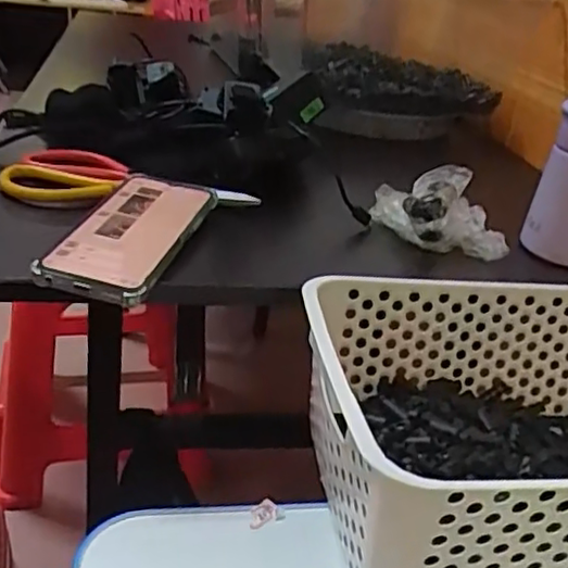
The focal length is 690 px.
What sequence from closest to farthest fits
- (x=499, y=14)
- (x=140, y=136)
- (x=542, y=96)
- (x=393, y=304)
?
(x=393, y=304), (x=140, y=136), (x=542, y=96), (x=499, y=14)

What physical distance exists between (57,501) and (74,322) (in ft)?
1.306

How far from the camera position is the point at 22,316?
4.764ft

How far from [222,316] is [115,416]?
92.6cm

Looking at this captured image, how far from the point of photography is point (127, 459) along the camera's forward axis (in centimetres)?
69.2

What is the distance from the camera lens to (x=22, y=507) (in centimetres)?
119.4

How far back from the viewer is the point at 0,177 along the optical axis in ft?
1.895

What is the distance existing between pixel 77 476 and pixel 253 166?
75.9 cm

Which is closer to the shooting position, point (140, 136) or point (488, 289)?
point (488, 289)

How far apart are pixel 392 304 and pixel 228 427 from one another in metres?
0.260

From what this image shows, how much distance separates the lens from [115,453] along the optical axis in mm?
690

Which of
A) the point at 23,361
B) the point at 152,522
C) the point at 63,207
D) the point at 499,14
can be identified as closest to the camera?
the point at 152,522

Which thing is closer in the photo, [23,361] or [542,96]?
[542,96]

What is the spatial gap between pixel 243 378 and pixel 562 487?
4.685ft

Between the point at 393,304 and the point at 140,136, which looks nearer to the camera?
the point at 393,304

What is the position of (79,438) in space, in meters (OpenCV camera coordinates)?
(-0.345, 0.260, 1.173)

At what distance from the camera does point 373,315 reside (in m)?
0.500

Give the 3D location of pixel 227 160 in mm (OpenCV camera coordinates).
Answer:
(-53, -116, 640)

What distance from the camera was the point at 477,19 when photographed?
3.681 ft

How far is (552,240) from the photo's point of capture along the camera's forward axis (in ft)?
1.976

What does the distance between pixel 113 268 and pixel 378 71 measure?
0.607m

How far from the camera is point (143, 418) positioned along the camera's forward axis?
2.270 ft

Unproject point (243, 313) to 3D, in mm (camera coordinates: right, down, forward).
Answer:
(-95, 68, 1630)
